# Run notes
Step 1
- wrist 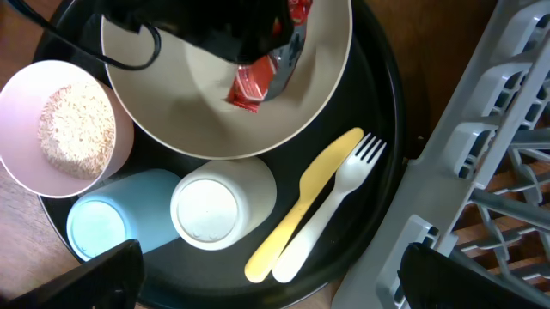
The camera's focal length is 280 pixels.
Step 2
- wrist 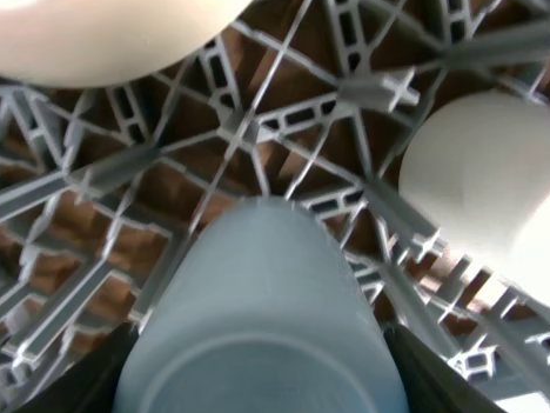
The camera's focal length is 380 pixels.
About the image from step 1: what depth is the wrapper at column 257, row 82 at About 205 millimetres
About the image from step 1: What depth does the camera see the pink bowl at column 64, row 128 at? About 275 millimetres
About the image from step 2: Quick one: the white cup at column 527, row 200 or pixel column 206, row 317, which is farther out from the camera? The white cup at column 527, row 200
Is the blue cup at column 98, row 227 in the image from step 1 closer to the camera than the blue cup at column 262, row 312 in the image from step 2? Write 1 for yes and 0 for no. 0
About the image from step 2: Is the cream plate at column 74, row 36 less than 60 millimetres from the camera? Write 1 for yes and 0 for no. 0
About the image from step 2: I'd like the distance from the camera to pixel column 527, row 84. About 192 millimetres
